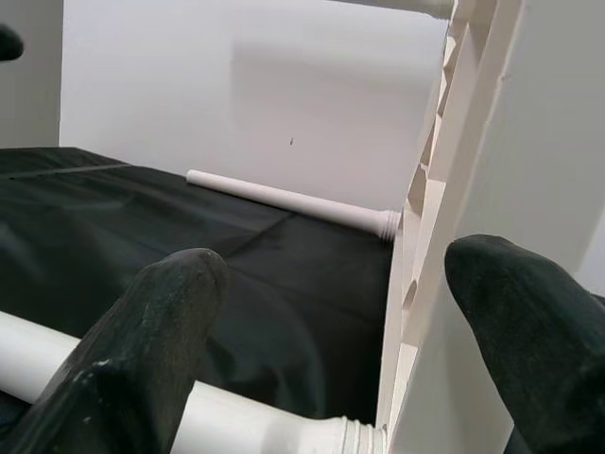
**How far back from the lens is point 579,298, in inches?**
2.5 in

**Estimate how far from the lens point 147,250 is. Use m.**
0.394 m

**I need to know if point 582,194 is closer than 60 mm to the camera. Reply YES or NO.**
NO

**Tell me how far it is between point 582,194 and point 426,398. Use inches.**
3.0 in

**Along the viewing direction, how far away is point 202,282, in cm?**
8.3 cm

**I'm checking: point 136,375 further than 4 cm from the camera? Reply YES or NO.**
YES

